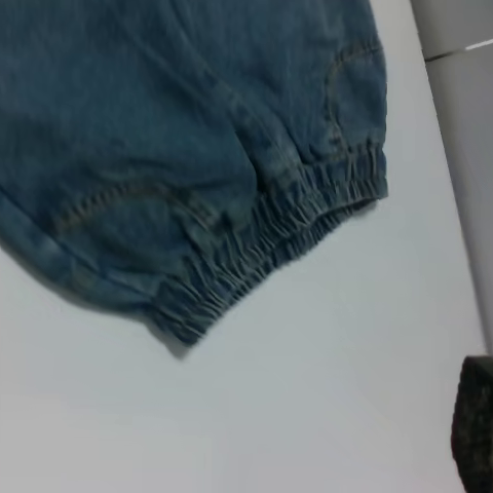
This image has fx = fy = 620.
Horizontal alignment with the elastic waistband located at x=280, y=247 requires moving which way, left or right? The side of the gripper that the elastic waistband located at x=280, y=247 is on is the right.
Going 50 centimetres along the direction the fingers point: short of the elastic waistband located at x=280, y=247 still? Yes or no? No
